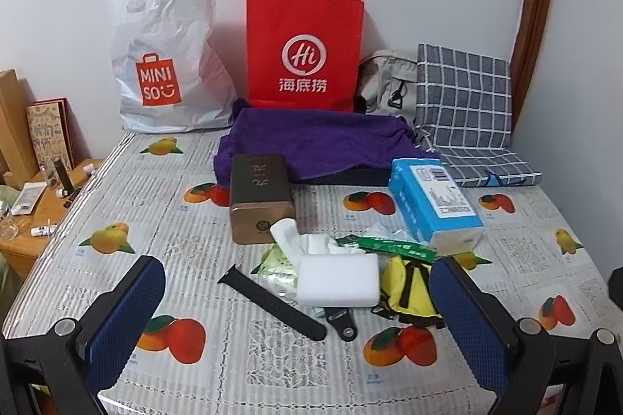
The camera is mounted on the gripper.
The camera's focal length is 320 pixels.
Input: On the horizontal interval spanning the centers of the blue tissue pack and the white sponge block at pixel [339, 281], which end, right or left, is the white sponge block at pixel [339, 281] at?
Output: left
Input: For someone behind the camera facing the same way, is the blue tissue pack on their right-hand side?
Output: yes
